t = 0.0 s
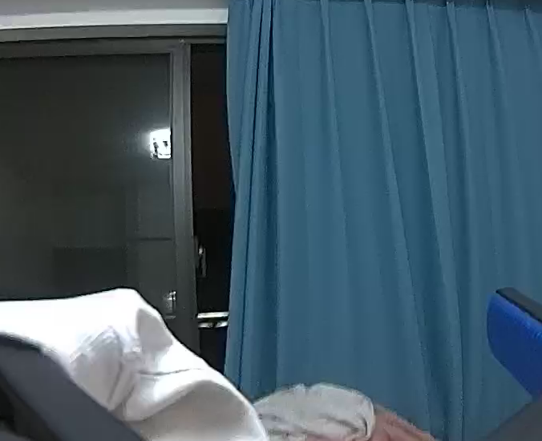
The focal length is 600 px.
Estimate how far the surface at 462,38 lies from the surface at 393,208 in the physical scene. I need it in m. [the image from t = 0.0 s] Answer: It's about 0.71m.
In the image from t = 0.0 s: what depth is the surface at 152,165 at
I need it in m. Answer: Roughly 2.15m.
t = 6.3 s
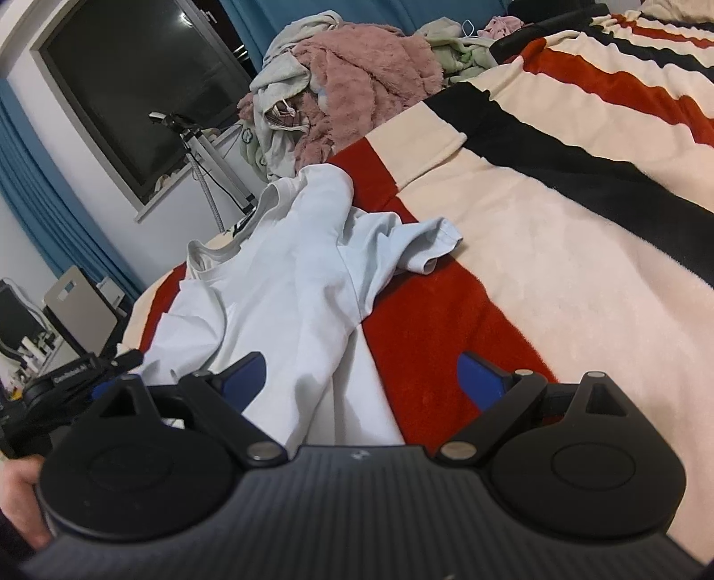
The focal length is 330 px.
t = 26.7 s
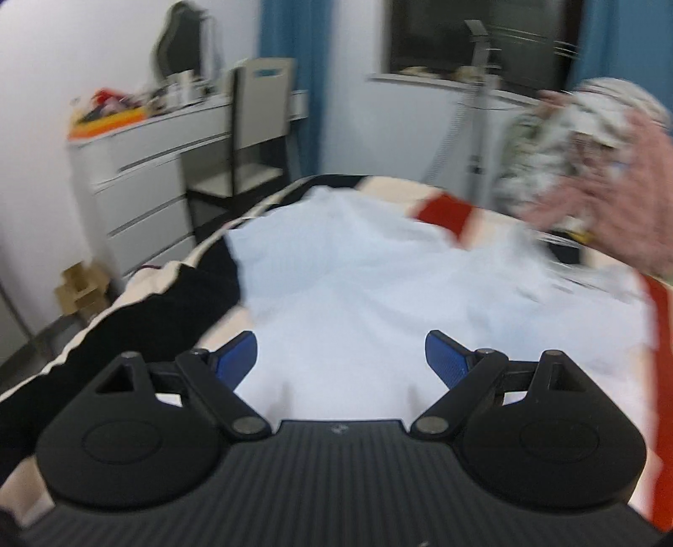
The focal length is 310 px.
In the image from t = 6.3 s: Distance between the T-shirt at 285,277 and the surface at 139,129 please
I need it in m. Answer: Roughly 1.93m.
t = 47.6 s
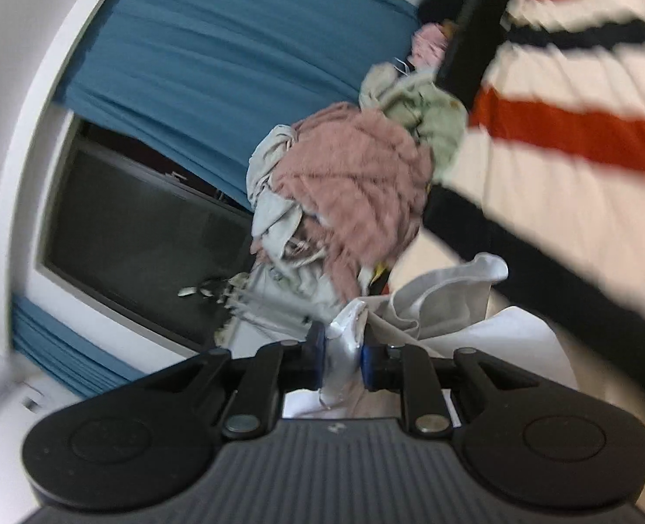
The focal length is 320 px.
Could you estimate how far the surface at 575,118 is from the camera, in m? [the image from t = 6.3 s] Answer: It's 0.29m away.
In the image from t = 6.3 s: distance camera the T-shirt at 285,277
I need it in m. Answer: Approximately 0.33m.
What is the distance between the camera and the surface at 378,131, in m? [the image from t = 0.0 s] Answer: It's 1.98m away.
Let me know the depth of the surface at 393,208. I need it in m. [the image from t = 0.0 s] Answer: Looks like 1.95m.
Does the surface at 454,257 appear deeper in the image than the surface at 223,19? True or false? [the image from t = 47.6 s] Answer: False.
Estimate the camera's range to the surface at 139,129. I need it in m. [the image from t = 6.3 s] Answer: Roughly 1.50m from the viewpoint.
